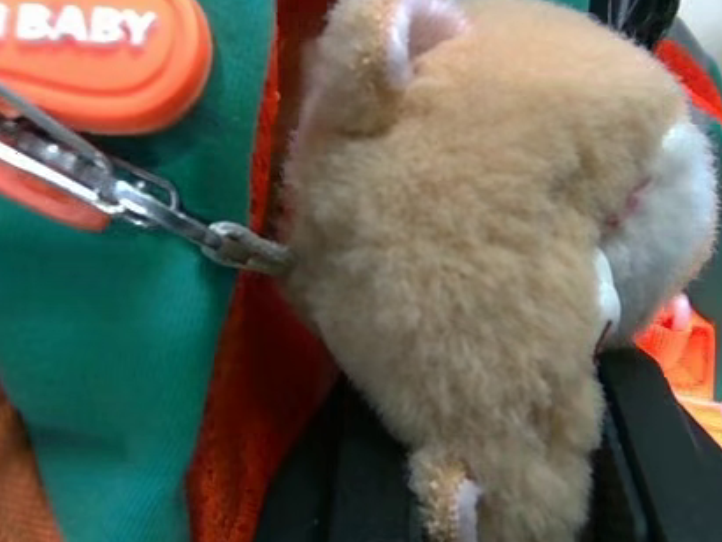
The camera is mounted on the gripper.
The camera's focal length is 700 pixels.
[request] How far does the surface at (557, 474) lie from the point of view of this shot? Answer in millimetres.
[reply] The surface at (557, 474) sits about 64 mm away.
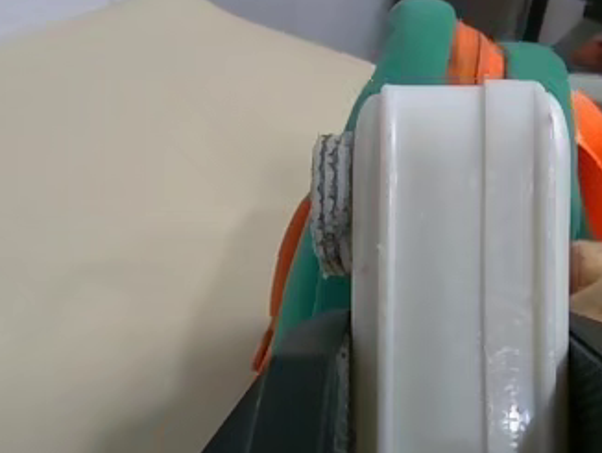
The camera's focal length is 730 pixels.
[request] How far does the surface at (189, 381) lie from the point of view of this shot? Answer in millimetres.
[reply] The surface at (189, 381) sits about 403 mm away.
